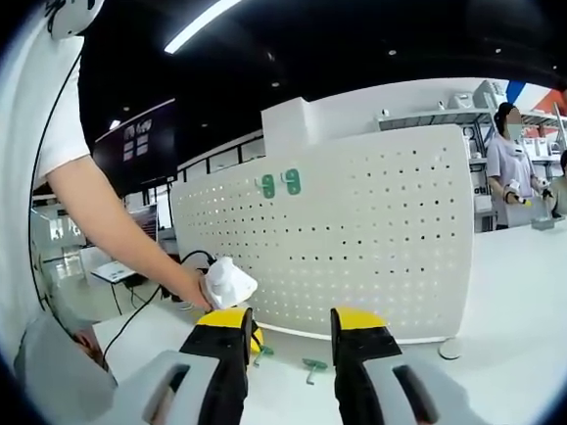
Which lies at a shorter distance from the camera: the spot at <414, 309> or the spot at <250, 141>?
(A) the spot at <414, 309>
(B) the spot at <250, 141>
A
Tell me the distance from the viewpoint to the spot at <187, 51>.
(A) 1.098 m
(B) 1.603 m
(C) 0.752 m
B
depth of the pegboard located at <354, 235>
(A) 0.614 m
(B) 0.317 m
B
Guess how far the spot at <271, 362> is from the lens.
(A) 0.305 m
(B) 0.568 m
A
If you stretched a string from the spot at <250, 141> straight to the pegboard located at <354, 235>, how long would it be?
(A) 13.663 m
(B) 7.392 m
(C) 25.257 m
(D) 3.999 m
D
